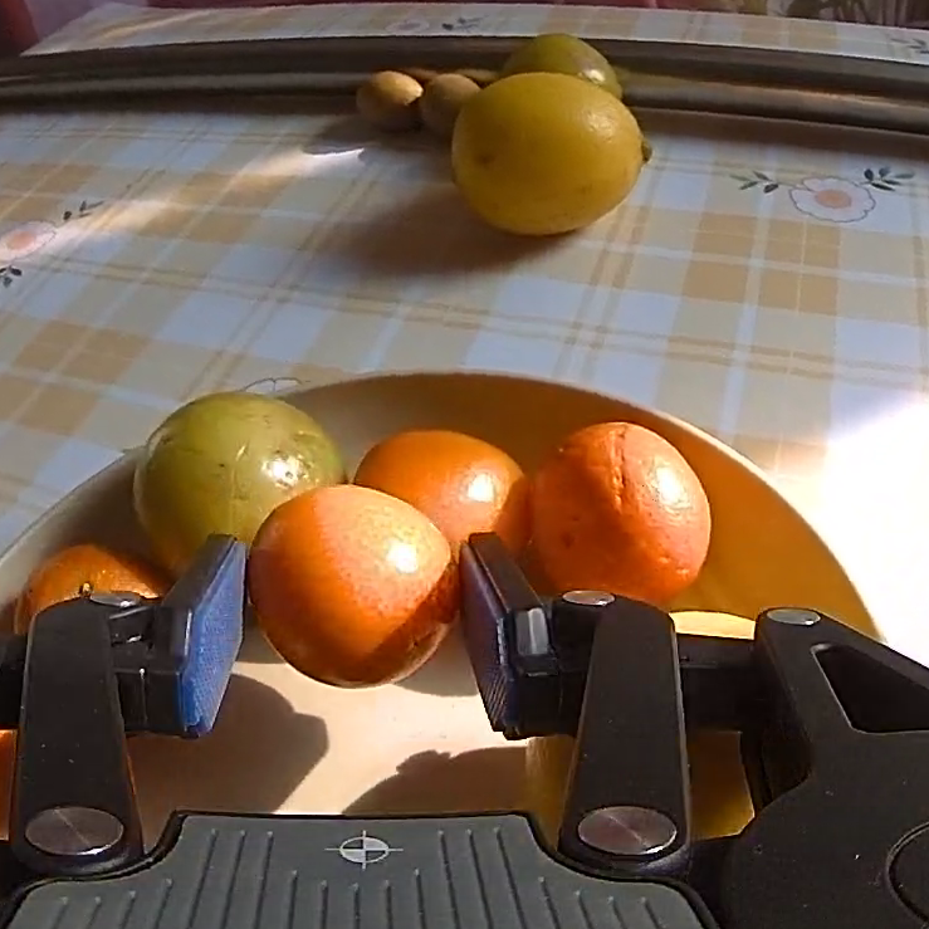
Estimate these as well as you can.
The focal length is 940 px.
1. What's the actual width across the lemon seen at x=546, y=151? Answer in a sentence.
I'd say 62 mm.
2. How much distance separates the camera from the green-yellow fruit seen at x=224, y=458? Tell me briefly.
Maybe 190 mm.
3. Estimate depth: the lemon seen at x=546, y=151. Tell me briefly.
About 282 mm.
